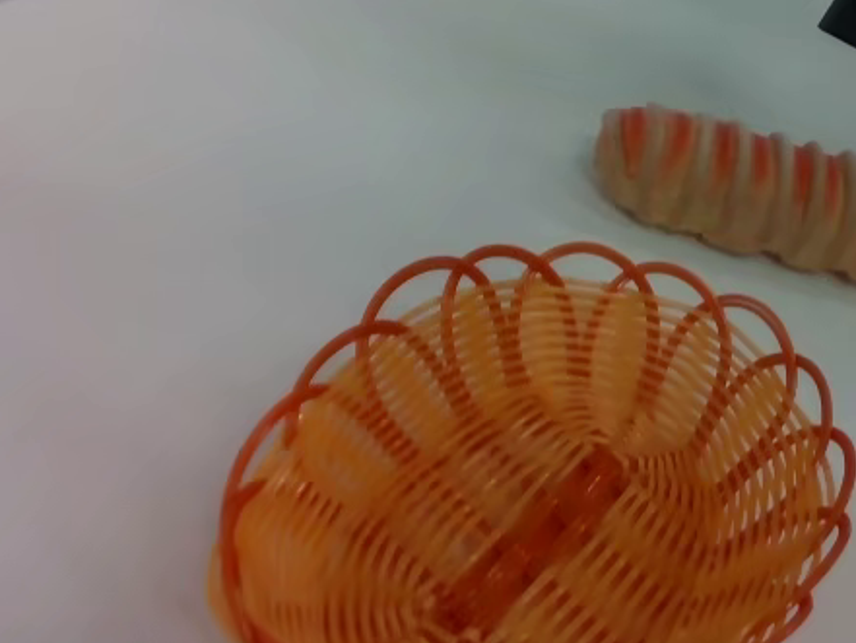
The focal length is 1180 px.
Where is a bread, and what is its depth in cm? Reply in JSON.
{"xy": [765, 193], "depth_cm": 45.0}
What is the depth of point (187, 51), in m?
0.477
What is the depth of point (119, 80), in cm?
44.6
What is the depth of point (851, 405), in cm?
40.8
